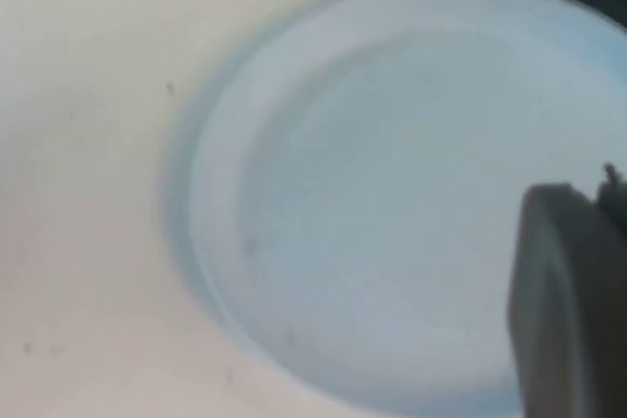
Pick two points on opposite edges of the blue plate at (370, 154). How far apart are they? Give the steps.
Physical size ≈ 19.0 cm
Opposite edges: (265, 351), (601, 18)
Size in pixels = sqrt((601 - 265)^2 + (351 - 18)^2) = 473 px
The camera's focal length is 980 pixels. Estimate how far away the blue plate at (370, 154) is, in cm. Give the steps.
Depth = focal length * physical size / size in pixels = 980 * 19.0 / 473 = 39.4 cm
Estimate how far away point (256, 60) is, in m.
0.438
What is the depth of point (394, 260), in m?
0.368
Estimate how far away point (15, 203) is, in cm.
41.9
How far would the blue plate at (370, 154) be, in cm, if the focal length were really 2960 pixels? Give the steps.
Depth = focal length * physical size / size in pixels = 2960 * 19.0 / 473 = 118.9 cm
